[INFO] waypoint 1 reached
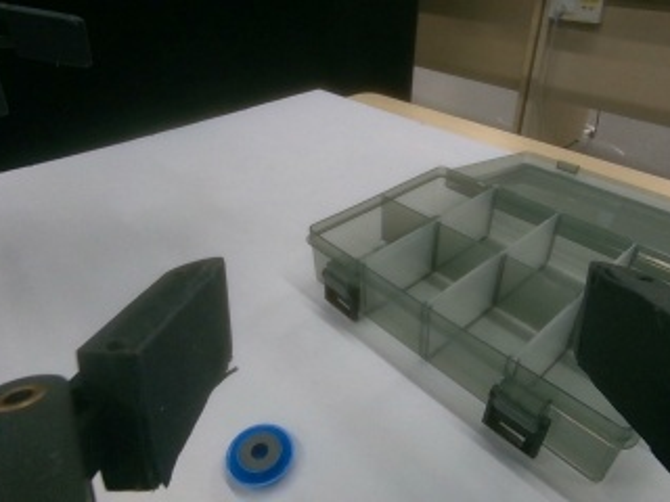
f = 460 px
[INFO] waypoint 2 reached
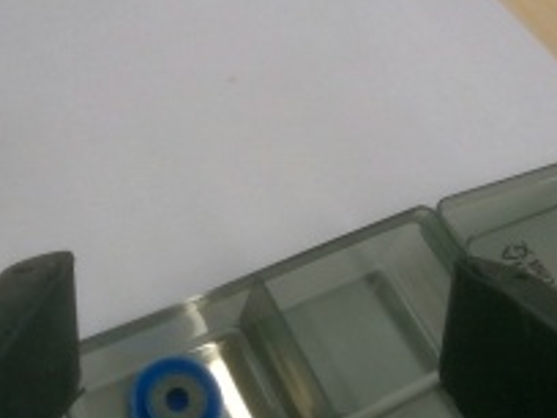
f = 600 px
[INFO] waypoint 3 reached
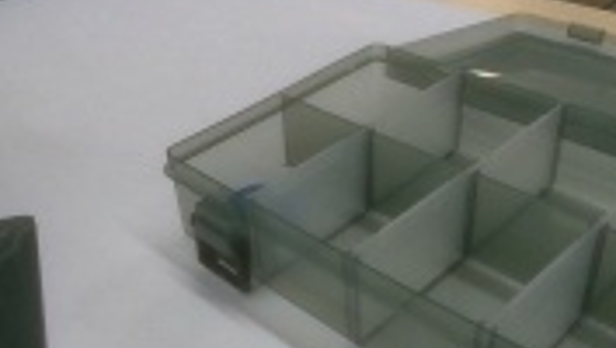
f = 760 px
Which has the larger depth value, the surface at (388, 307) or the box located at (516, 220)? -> the box located at (516, 220)
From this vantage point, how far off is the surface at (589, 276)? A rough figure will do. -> 25 cm
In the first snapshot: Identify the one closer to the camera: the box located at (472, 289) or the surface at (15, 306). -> the box located at (472, 289)
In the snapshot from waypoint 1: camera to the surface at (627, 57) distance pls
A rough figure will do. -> 129 cm
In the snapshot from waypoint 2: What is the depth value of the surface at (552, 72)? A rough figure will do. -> 32 cm
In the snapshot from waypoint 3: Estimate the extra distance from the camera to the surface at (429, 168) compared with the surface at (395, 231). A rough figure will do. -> 4 cm
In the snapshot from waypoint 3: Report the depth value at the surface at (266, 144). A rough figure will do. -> 33 cm
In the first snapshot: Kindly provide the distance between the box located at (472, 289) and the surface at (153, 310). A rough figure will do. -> 20 cm
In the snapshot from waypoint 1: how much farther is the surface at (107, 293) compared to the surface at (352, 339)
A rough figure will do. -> 5 cm
